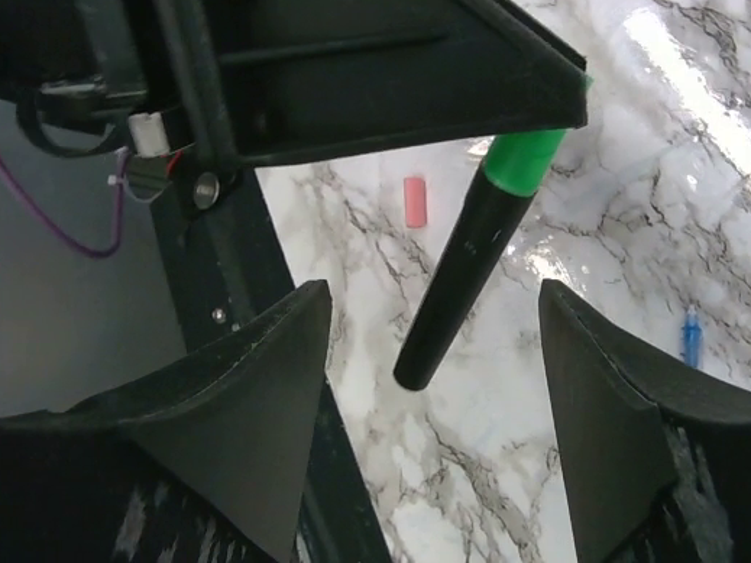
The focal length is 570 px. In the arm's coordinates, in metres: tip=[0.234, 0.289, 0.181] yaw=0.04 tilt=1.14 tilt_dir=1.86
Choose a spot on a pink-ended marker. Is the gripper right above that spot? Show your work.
Pink-ended marker: pixel (416, 190)
Where the gripper would land: (448, 295)
Error right in the picture ≈ -0.111 m
Error up in the picture ≈ 0.078 m
Picture right, in the arm's axes = (cos(yaw), sin(yaw)) = (cos(0.04), sin(0.04)) = (0.999, 0.040)
Picture up, in the arm's axes = (-sin(yaw), cos(yaw)) = (-0.040, 0.999)
Move = error right × picture right + error up × picture up = -0.111 × (0.999, 0.040) + 0.078 × (-0.040, 0.999) = (-0.114, 0.073) m
Target = tip + move = (0.234, 0.289) + (-0.114, 0.073) = (0.120, 0.362) m
Distance to move = √((-0.114)² + 0.073²) = 0.135 m
Lined up (within 0.02 m)? 0.135 ≥ 0.02, so no
